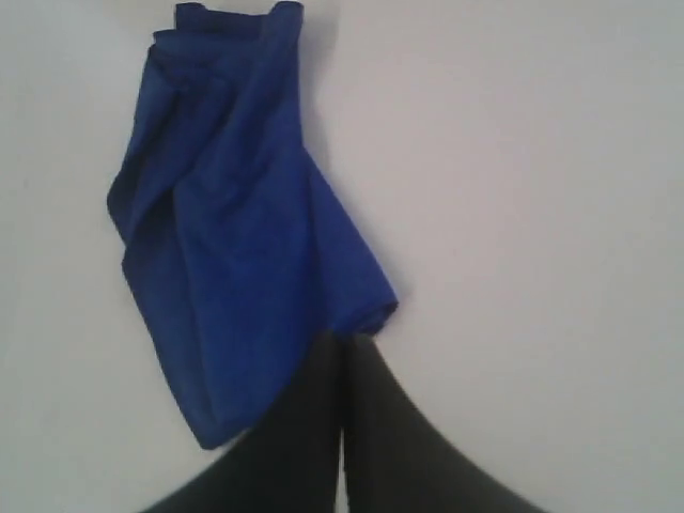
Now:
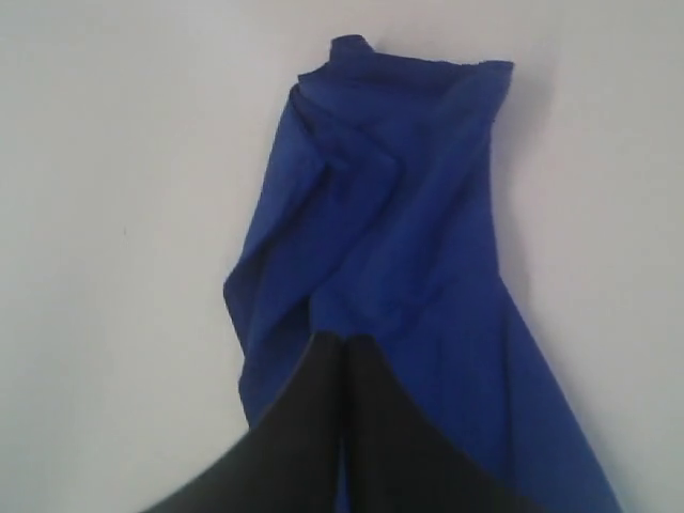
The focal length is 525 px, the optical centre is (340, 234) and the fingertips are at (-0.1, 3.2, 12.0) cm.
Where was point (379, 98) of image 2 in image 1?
[214, 42]
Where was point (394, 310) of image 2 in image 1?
[234, 186]
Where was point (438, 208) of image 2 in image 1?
[257, 106]
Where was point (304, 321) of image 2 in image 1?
[169, 207]
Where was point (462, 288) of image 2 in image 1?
[278, 159]
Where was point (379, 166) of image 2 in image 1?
[215, 87]
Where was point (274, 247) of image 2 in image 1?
[143, 158]
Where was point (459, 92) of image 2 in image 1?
[267, 28]
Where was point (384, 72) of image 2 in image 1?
[216, 24]
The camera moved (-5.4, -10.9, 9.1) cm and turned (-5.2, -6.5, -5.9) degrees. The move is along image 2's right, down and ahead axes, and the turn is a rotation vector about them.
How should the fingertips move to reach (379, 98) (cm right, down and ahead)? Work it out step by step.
Match in image 1: (214, 42)
Lens distortion: small
Corrected for the turn = (214, 42) rotated by (5.2, 6.5, 5.9) degrees = (295, -19)
Disparity in y = -19 − 98 = -117 px
Pixels from centre = -19 − 234 = -253 px
Depth = (focal length × move down − pixels from centre × move ahead) / disparity = (525 × (-10.9) − (-253) × 9.1) / (-117) = (-5722.5 − (-2302.3)) / (-117) = -3420.2 / (-117) = 29.2 cm
Right of the camera = (x − centre x) × depth / focal length = (379 − 340) × 29.2 / 525 = 2.2 cm
Down from the camera = (y − centre y) × depth / focal length = (98 − 234) × 29.2 / 525 = -7.6 cm
Offset = (right, down, depth) − fingertips = (2.2, -7.6, 29.2) − (-0.1, 3.2, 12.0) = (2.3, -10.8, 17.2) cm
Is that point where the fingertips would close? no
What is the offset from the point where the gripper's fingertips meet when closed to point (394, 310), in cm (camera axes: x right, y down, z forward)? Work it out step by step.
Match in image 1: (234, 186)
Lens distortion: small
Corrected for the turn = (234, 186) rotated by (5.2, 6.5, 5.9) degrees = (302, 131)
Disparity in y = 131 − 310 = -179 px
Pixels from centre = 131 − 234 = -103 px
Depth = (focal length × move down − pixels from centre × move ahead) / disparity = (525 × (-10.9) − (-103) × 9.1) / (-179) = (-5722.5 − (-937.3)) / (-179) = -4785.2 / (-179) = 26.7 cm
Right of the camera = (x − centre x) × depth / focal length = (394 − 340) × 26.7 / 525 = 2.7 cm
Down from the camera = (y − centre y) × depth / focal length = (310 − 234) × 26.7 / 525 = 3.9 cm
Offset = (right, down, depth) − fingertips = (2.7, 3.9, 26.7) − (-0.1, 3.2, 12.0) = (2.8, 0.7, 14.7) cm
Is that point where the fingertips would close? no
